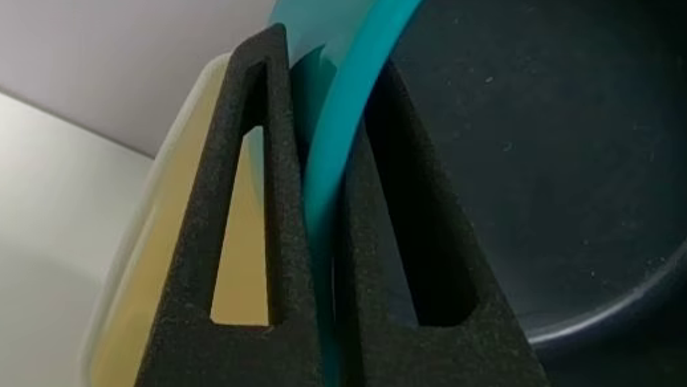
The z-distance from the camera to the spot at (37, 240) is 11.6 inches.
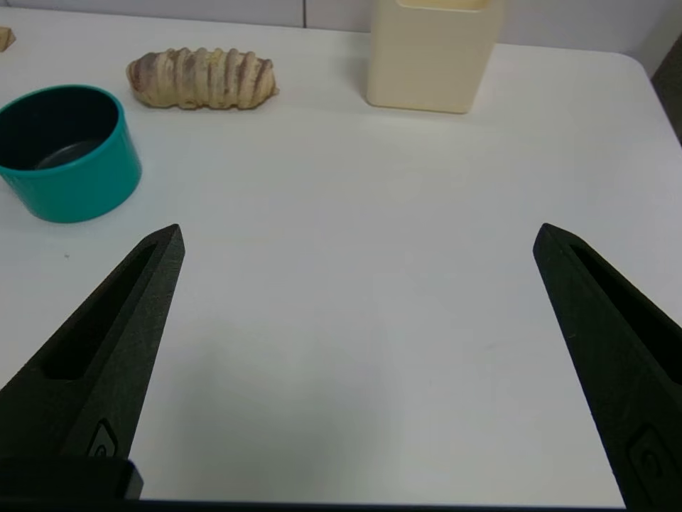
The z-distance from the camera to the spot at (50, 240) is 14.6 inches.
